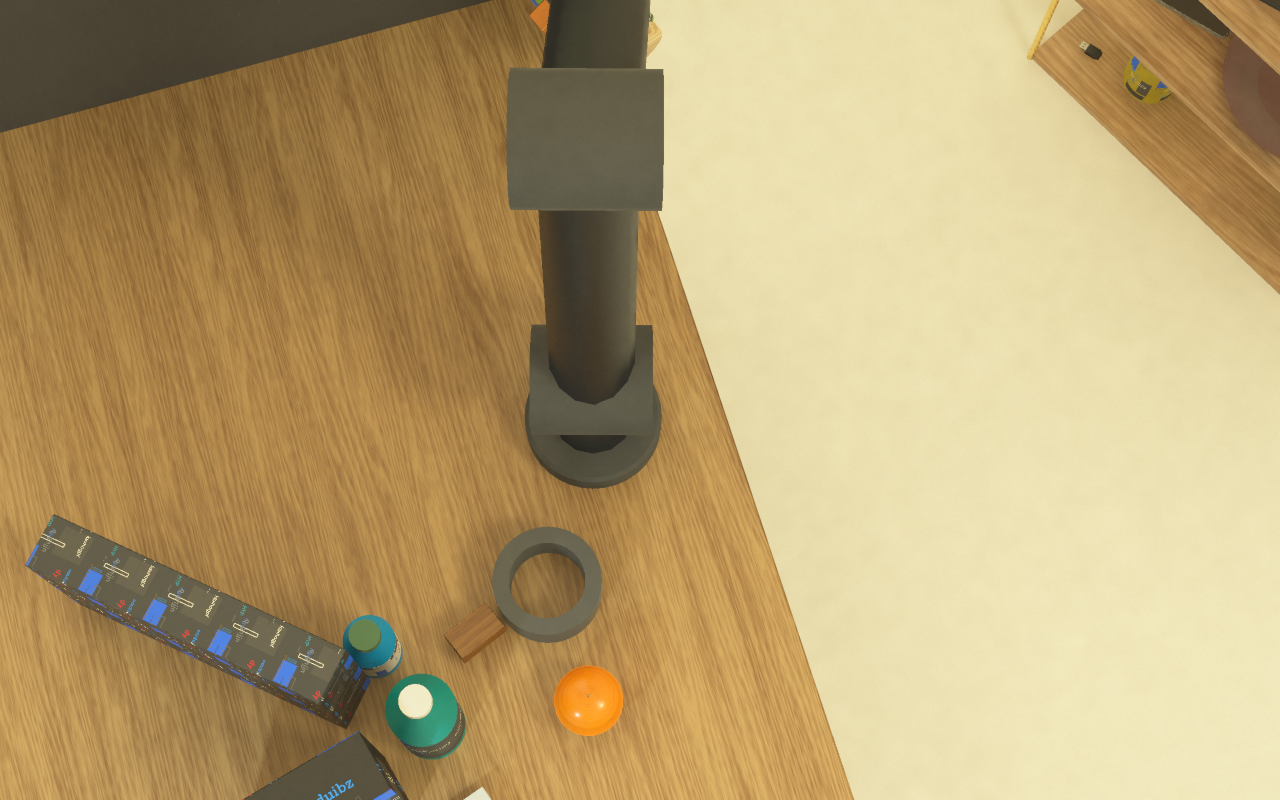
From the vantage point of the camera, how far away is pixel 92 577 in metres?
1.79

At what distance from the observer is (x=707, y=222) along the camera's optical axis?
3.00 metres

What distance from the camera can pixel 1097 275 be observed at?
2982 mm

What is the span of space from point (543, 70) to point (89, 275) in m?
0.80

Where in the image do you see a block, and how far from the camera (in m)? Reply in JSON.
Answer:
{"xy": [475, 632], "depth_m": 1.946}

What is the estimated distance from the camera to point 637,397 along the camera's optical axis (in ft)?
6.05

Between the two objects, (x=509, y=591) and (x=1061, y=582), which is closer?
(x=509, y=591)

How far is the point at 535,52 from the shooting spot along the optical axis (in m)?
2.16

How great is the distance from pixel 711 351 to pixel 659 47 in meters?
0.51

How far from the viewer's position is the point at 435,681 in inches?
71.92

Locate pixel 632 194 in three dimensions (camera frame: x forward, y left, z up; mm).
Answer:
(1468, 6, 154)

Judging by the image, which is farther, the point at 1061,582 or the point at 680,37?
the point at 680,37

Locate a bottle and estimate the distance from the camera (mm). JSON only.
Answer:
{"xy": [373, 645], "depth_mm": 1863}

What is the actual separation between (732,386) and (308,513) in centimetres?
104.1

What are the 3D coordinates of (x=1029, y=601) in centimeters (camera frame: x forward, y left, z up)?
(283.7, -56.3, -29.1)

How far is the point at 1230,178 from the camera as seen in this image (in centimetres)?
301.6

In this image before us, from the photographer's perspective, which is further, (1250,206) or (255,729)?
(1250,206)

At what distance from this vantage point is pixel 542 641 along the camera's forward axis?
196.9cm

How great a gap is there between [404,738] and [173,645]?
271 millimetres
